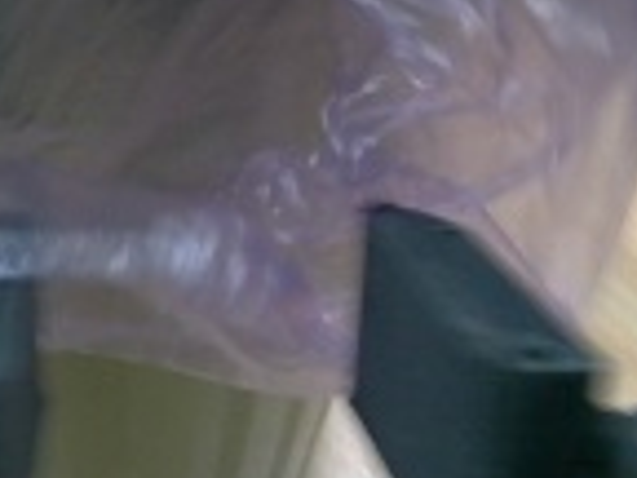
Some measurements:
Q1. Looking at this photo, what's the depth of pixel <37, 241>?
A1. 8.9 centimeters

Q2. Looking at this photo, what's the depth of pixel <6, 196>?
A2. 8.6 centimeters

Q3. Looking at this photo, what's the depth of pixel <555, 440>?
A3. 7.7 centimeters

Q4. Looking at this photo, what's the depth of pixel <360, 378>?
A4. 10.2 centimeters

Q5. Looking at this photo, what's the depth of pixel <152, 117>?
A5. 8.7 centimeters

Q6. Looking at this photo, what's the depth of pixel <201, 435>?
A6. 18.1 centimeters

